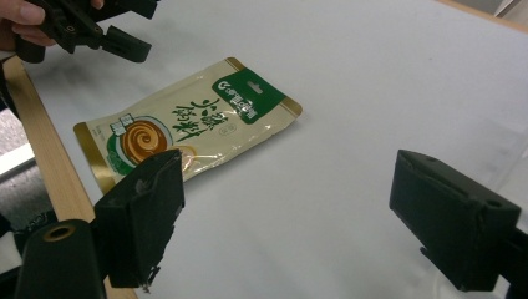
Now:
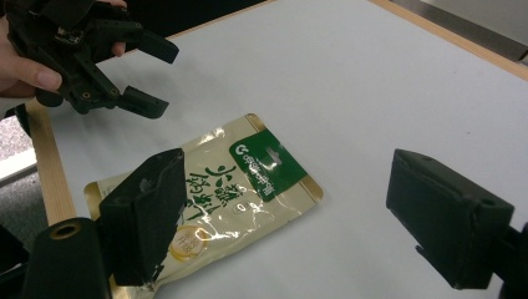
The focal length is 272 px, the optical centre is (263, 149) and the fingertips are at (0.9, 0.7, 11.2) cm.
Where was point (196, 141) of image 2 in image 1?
[179, 83]
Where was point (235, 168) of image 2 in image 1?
[219, 100]
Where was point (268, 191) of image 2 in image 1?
[252, 115]
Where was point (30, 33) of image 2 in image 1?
out of view
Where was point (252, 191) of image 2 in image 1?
[236, 116]
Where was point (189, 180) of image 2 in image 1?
[176, 111]
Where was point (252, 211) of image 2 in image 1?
[237, 131]
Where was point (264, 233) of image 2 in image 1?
[250, 146]
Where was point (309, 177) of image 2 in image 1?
[288, 98]
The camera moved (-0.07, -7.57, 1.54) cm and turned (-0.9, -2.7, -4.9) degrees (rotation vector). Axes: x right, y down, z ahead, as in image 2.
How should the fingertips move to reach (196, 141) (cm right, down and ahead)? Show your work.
Match in image 1: (179, 83)
Lens distortion: small
With the camera's turn undone = (179, 83) rotated by (0.9, 2.7, 4.9) degrees = (199, 73)
Shift in y = 73 - 141 = -68 px
Pixels from centre = 73 - 149 = -76 px
Depth = (focal length * move down - pixels from centre * move ahead) / shift = (272 * (-7.57) - (-76) * 1.54) / (-68) = (-2059.04 - (-117.04)) / (-68) = -1942 / (-68) = 28.6 cm
Right of the camera = (x - centre x) * depth / focal length = (196 - 263) * 28.6 / 272 = -7.0 cm
Down from the camera = (y - centre y) * depth / focal length = (141 - 149) * 28.6 / 272 = -0.8 cm
Offset = (right, down, depth) - fingertips = (-7.0, -0.8, 28.6) - (0.9, 0.7, 11.2) = (-7.9, -1.5, 17.4) cm
Between the fingers? no
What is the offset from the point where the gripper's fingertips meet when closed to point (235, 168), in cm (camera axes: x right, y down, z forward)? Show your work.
Match in image 1: (219, 100)
Lens distortion: small
With the camera's turn undone = (219, 100) rotated by (0.9, 2.7, 4.9) degrees = (236, 93)
Shift in y = 93 - 168 = -75 px
Pixels from centre = 93 - 149 = -56 px
Depth = (focal length * move down - pixels from centre * move ahead) / shift = (272 * (-7.57) - (-56) * 1.54) / (-75) = (-2059.04 - (-86.24)) / (-75) = -1972.8 / (-75) = 26.3 cm
Right of the camera = (x - centre x) * depth / focal length = (235 - 263) * 26.3 / 272 = -2.7 cm
Down from the camera = (y - centre y) * depth / focal length = (168 - 149) * 26.3 / 272 = 1.8 cm
Offset = (right, down, depth) - fingertips = (-2.7, 1.8, 26.3) - (0.9, 0.7, 11.2) = (-3.6, 1.1, 15.1) cm
Between the fingers? no
